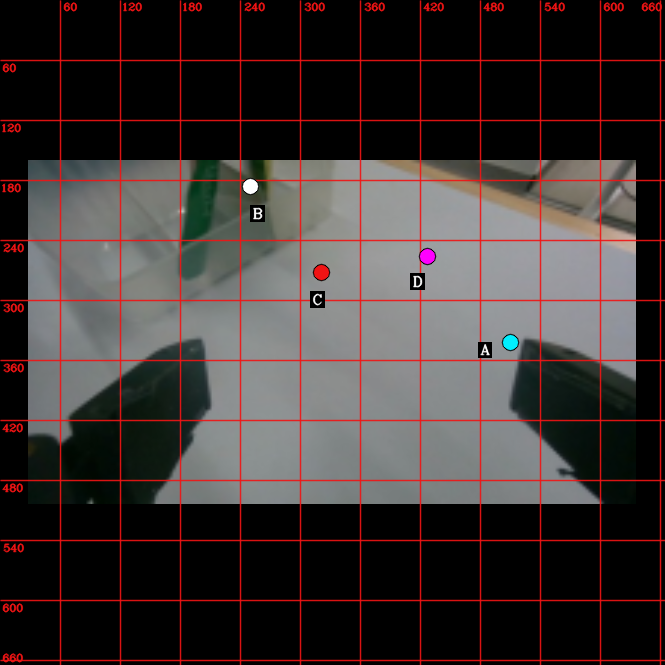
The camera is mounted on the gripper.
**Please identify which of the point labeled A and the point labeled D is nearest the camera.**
The point labeled A.

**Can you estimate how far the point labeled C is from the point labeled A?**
15.6 cm.

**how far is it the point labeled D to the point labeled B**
15.9 cm.

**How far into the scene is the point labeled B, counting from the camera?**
24.8 cm.

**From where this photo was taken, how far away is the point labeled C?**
27.0 cm.

